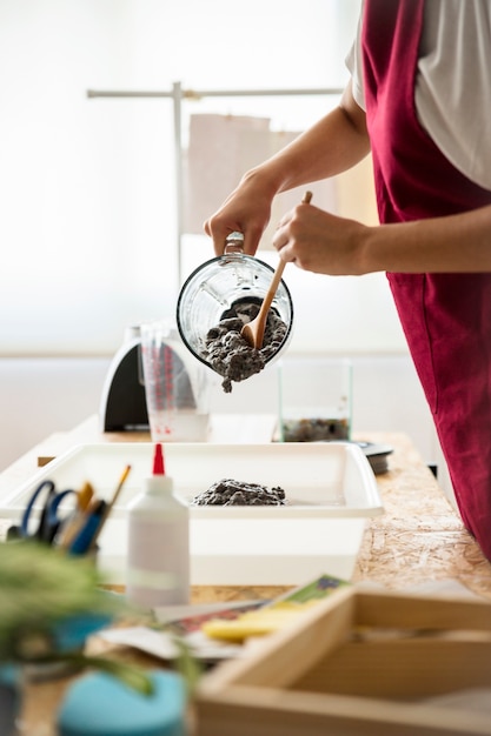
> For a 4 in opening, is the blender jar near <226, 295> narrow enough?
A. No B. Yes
A. No
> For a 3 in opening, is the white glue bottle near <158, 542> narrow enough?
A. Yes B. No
A. Yes
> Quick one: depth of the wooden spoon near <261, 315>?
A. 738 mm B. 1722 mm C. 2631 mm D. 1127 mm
B. 1722 mm
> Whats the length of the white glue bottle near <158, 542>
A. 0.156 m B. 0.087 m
A. 0.156 m
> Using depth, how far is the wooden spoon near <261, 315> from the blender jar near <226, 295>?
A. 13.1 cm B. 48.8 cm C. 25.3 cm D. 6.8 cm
A. 13.1 cm
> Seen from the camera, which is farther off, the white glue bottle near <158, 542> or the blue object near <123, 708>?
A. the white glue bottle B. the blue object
A. the white glue bottle
